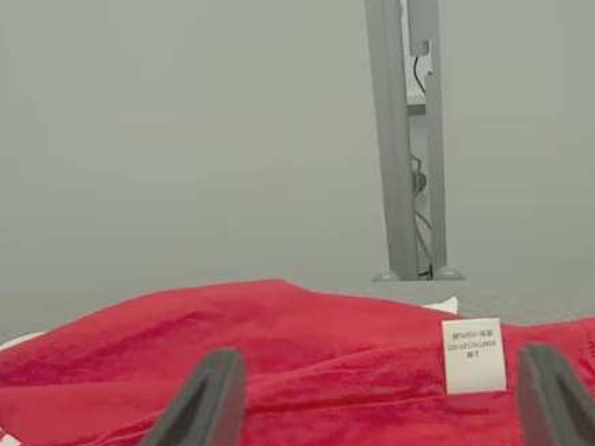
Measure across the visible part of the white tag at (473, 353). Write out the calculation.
Real size ≈ 3.1 cm
Edges: (471, 318), (476, 392)
Size in the image = √((476 − 471)² + (392 − 318)²) = 74 px
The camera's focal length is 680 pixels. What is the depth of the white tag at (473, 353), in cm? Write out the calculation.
Distance from the camera = focal length × real size ÷ size in the image = 680 × 3.1 ÷ 74 = 28.5 cm
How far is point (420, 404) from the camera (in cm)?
28.1
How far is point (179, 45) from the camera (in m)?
0.75
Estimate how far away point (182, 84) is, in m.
0.77
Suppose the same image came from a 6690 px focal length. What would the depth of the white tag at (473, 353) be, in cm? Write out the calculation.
Distance from the camera = focal length × real size ÷ size in the image = 6690 × 3.1 ÷ 74 = 280.3 cm
